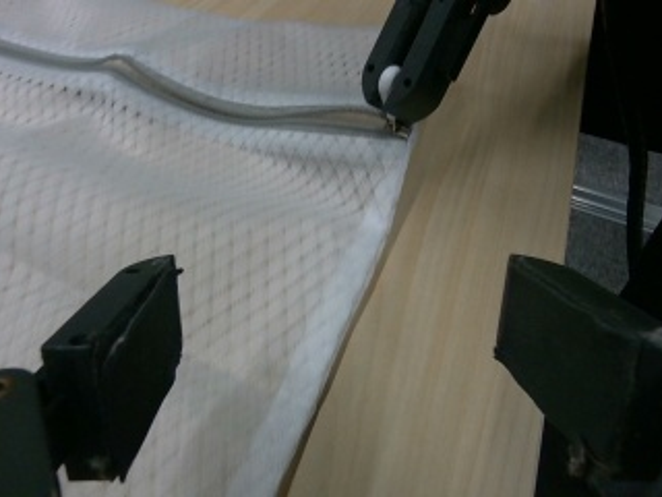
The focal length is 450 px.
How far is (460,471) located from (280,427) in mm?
52

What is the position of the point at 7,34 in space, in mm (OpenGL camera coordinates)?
(-179, 118, -236)

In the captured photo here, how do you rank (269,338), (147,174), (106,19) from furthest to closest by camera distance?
(106,19)
(147,174)
(269,338)

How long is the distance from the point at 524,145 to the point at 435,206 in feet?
0.21

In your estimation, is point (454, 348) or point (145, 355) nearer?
point (145, 355)

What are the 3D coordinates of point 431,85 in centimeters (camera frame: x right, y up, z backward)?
(3.4, 5.6, -15.6)

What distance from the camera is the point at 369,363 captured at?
14.3cm

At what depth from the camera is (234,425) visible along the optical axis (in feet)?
0.41

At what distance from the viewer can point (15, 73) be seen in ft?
0.70

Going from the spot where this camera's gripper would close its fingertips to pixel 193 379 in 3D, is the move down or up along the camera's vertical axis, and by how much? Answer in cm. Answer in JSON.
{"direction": "down", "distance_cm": 3.2}

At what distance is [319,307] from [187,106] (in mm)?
120

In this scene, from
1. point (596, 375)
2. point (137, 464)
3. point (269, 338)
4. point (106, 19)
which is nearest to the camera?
point (596, 375)

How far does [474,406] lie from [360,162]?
0.343ft

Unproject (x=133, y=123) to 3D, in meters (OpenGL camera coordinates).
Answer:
(-0.089, 0.056, -0.196)

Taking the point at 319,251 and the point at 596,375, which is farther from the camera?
the point at 319,251

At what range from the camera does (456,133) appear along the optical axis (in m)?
0.22

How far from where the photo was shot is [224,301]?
148 millimetres

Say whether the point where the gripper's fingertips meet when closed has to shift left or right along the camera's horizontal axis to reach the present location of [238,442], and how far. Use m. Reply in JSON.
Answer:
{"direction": "left", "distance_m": 0.028}

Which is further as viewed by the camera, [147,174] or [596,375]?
[147,174]

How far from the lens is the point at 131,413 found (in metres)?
0.07

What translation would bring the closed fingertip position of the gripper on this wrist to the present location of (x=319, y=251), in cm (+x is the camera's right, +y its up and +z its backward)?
(-0.7, 0.6, -5.1)

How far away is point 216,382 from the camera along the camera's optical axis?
0.435 ft

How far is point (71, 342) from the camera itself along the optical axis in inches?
2.52

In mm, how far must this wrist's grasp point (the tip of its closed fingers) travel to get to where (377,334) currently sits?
43

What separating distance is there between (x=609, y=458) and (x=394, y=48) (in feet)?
0.47

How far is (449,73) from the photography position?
0.16 m
